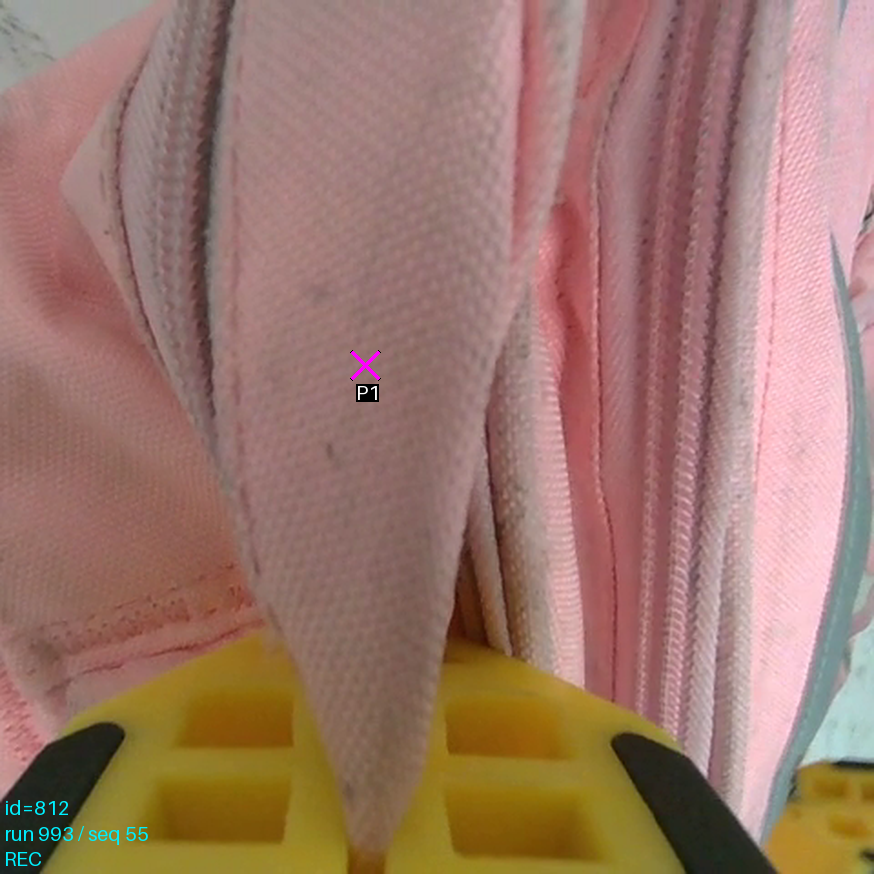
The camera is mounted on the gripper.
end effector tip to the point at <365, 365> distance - 5.2 cm
